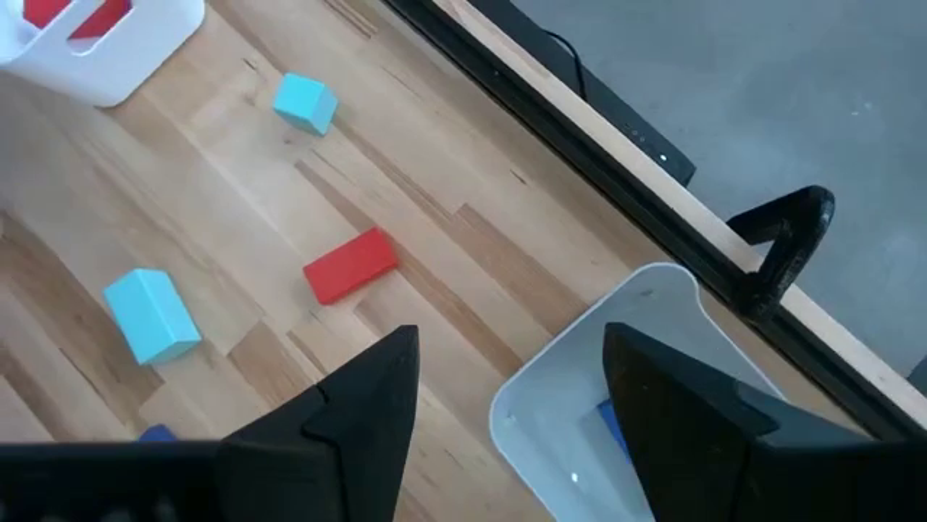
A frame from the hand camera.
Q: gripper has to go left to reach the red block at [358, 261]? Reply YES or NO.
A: YES.
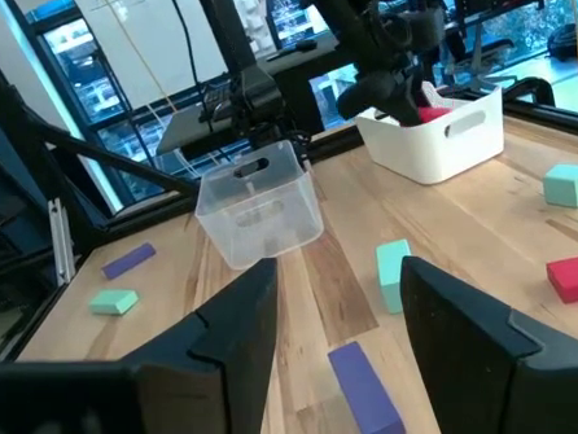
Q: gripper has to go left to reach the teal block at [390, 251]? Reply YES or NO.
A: NO.
